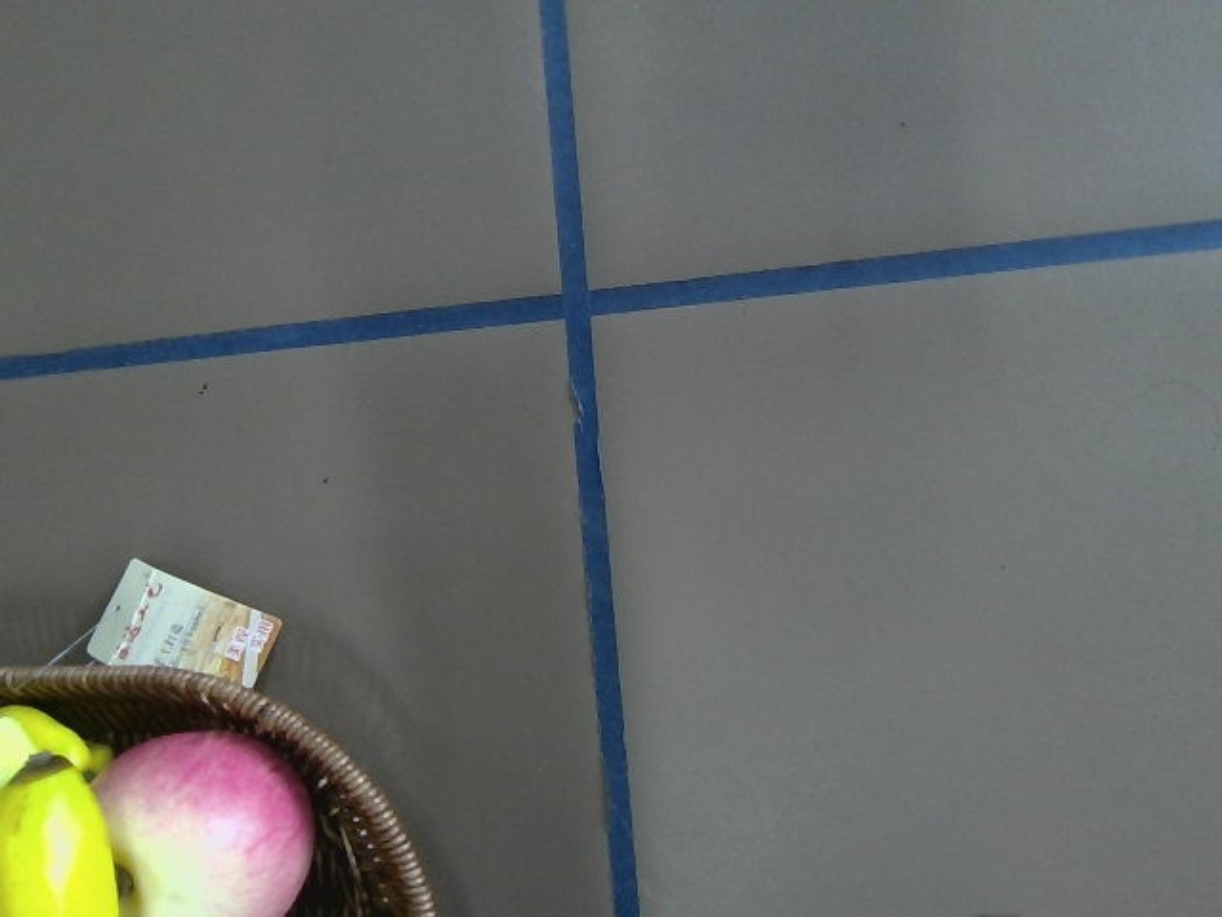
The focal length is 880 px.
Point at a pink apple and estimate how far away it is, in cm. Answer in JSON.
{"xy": [210, 824], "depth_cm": 29.6}
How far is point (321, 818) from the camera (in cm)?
34.8
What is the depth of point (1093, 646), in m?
0.323
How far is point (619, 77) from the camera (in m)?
0.340
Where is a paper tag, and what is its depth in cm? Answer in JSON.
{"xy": [184, 621], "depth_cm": 36.1}
